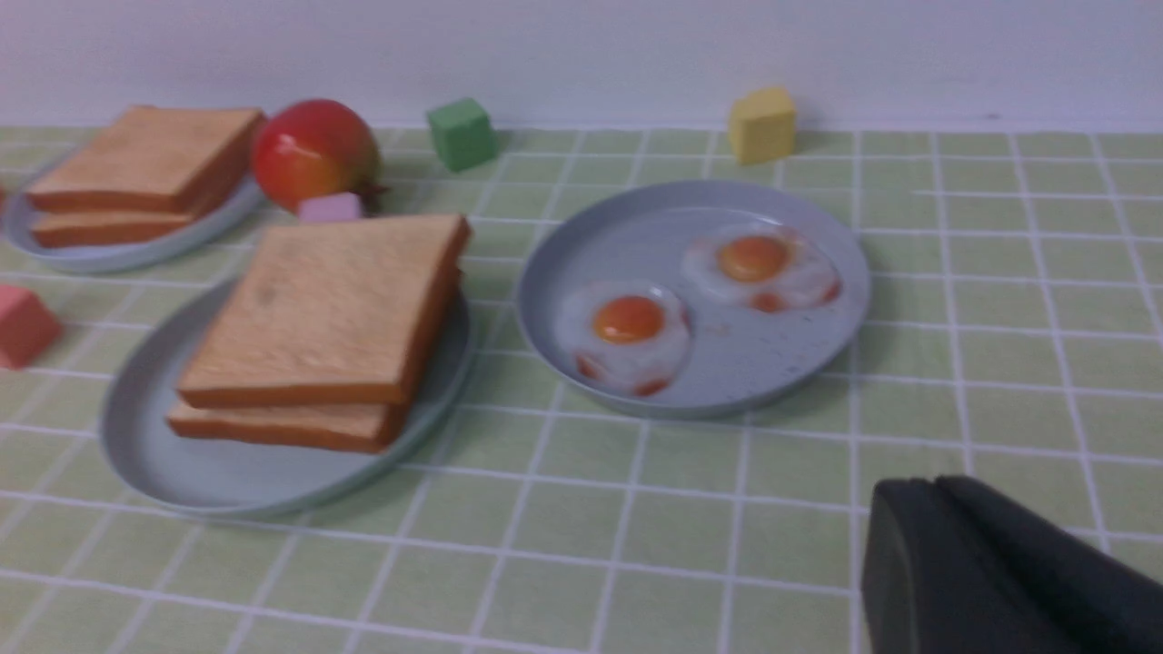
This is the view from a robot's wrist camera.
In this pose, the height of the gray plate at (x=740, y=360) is 0.6 inches.
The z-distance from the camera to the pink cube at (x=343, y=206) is 19.7 inches.
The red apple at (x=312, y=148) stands 2.8 inches high.
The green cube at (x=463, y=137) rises 1.4 inches from the work surface.
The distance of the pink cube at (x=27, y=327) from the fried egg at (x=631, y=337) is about 13.6 inches.
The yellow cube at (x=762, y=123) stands 1.4 inches high.
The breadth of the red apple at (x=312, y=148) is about 3.0 inches.
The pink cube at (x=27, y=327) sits 18.6 inches from the camera.
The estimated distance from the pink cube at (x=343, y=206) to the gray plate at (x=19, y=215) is 10.3 inches.
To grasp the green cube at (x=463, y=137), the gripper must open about 1.6 inches.
